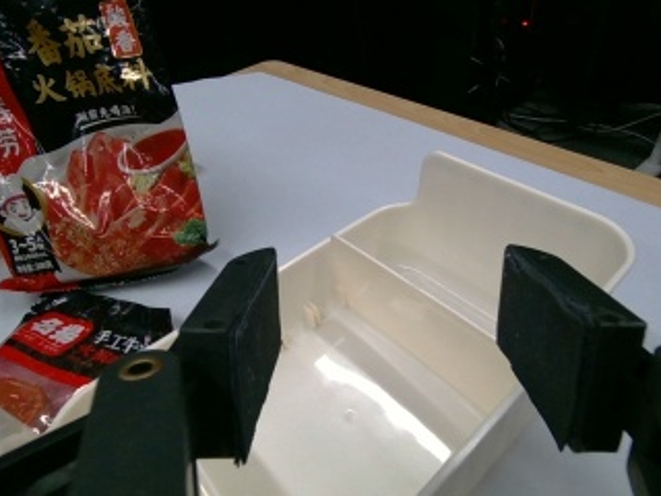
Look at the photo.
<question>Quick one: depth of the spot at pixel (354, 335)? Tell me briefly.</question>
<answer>Approximately 270 mm.</answer>
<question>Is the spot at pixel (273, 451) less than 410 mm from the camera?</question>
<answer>yep</answer>
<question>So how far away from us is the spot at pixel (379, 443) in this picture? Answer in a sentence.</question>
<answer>It's roughly 220 mm from the lens.</answer>
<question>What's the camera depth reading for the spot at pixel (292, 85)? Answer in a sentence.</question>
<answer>The camera is 597 mm from the spot at pixel (292, 85).</answer>
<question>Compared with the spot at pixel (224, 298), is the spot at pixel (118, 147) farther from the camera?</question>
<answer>yep</answer>
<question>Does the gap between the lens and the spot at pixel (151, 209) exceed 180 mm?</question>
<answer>yep</answer>
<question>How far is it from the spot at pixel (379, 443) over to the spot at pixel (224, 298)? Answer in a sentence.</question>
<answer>My estimate is 172 mm.</answer>
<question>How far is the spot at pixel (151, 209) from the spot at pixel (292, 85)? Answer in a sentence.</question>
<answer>They're about 351 mm apart.</answer>
